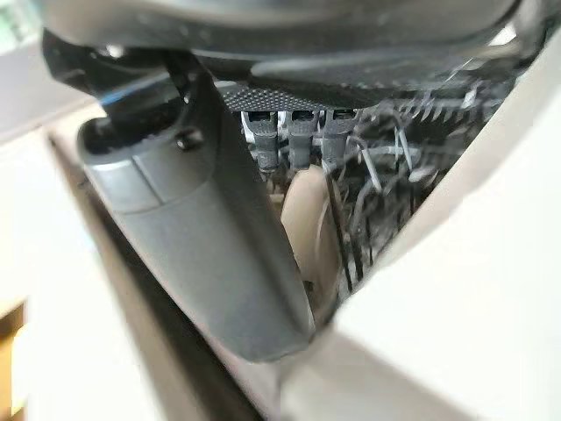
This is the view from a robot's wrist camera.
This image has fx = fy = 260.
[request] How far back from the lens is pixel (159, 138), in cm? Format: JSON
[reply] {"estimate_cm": 4.8}
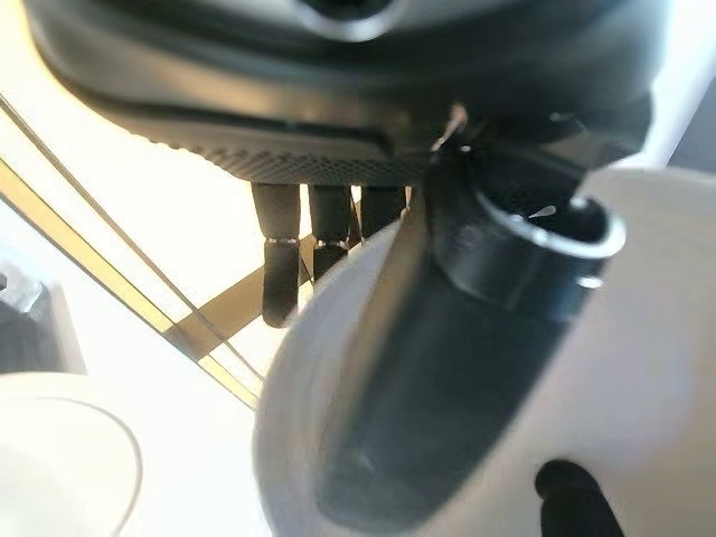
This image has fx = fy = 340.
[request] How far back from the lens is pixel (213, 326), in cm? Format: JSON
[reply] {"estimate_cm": 80.0}
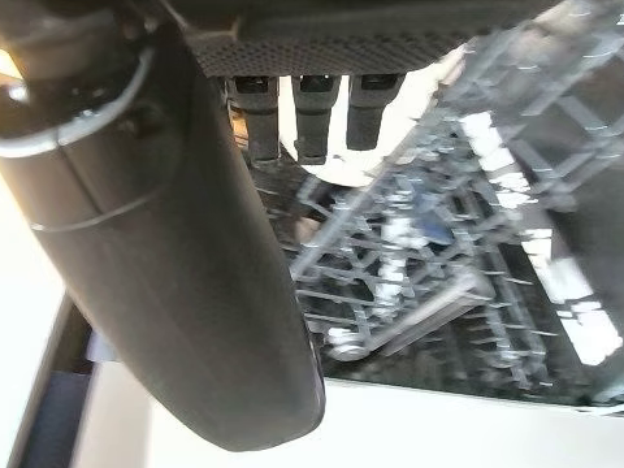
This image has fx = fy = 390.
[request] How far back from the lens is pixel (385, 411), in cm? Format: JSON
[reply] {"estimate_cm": 34.7}
